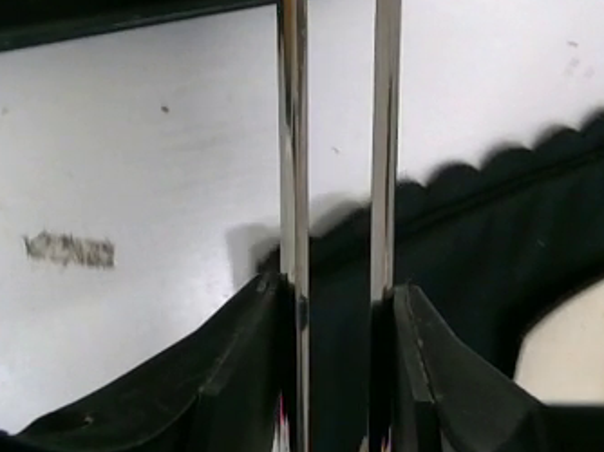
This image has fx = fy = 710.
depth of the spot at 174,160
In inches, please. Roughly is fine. Looks like 10 in.
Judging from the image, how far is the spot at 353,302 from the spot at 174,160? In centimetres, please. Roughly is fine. 10 cm or so.
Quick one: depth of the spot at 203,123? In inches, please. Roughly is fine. The depth is 10 in.
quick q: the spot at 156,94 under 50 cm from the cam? yes
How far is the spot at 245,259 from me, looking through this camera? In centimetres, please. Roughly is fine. Estimated at 29 cm.
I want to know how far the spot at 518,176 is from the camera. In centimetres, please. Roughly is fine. 35 cm, roughly.
